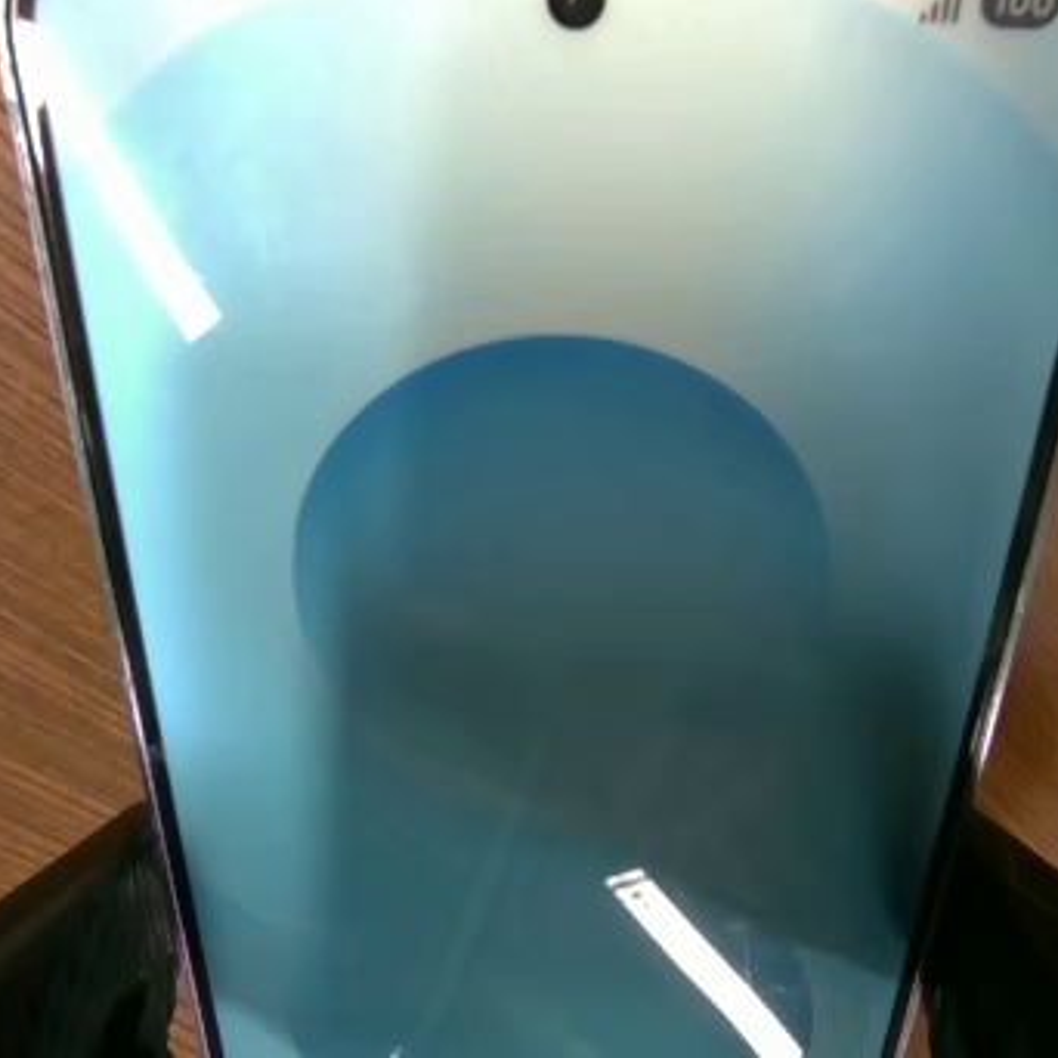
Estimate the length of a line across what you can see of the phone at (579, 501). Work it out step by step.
Physical size ≈ 7.0 cm
Edges: (88, 501), (1040, 501)
Apparent size = 1040 − 88 = 952 px
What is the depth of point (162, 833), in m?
0.086
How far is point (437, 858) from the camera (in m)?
0.088
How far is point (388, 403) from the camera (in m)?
0.071
